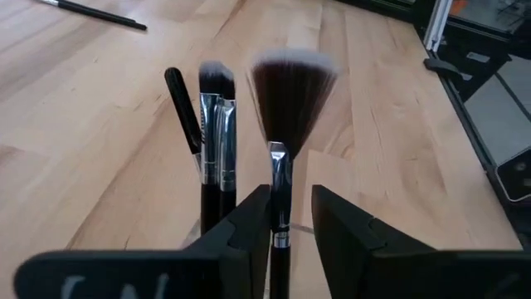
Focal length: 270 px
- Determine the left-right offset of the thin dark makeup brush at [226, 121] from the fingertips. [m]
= left by 0.024
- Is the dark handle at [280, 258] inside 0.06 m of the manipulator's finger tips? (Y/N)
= Y.
